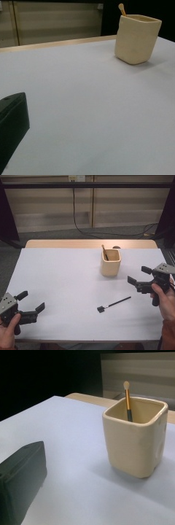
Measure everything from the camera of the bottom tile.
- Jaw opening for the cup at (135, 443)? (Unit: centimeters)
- 9.7 centimetres.
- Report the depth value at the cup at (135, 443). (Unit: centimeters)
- 22.1 centimetres.
